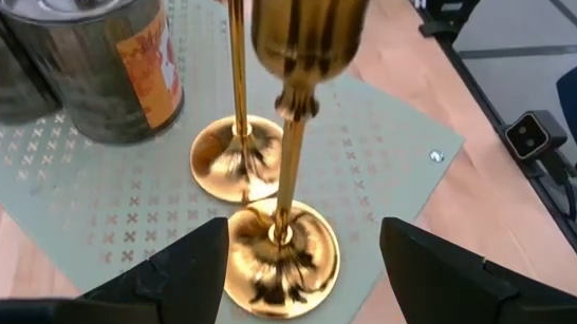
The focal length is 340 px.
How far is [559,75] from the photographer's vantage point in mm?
1977

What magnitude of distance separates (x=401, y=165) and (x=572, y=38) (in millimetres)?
2714

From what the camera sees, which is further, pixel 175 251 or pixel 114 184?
pixel 114 184

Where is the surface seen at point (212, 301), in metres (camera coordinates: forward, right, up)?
(0.087, -0.020, -0.037)

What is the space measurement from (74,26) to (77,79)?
0.031m

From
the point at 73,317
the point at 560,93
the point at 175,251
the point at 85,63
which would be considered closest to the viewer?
the point at 73,317

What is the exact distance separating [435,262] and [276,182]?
13.7 centimetres

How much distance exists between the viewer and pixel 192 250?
79 mm

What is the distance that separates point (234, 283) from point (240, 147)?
79mm

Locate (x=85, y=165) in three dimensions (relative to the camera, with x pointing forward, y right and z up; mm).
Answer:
(208, -127, -2)

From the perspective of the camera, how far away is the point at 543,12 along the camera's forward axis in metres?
2.367

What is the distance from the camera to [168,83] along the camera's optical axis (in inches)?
8.29

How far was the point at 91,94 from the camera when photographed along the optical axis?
0.181 meters

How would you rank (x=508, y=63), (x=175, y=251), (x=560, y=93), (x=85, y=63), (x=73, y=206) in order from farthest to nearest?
(x=508, y=63)
(x=560, y=93)
(x=73, y=206)
(x=85, y=63)
(x=175, y=251)

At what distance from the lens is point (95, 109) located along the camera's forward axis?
19.1 centimetres

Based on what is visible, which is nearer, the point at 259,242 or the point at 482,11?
the point at 259,242

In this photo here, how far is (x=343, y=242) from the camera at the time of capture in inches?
7.63

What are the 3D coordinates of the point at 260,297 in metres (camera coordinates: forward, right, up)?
(0.165, -0.014, -0.067)

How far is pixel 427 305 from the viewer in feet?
0.261

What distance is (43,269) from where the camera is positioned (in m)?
0.313

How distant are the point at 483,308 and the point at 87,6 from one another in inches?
7.76

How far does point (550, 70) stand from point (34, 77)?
247.0 cm
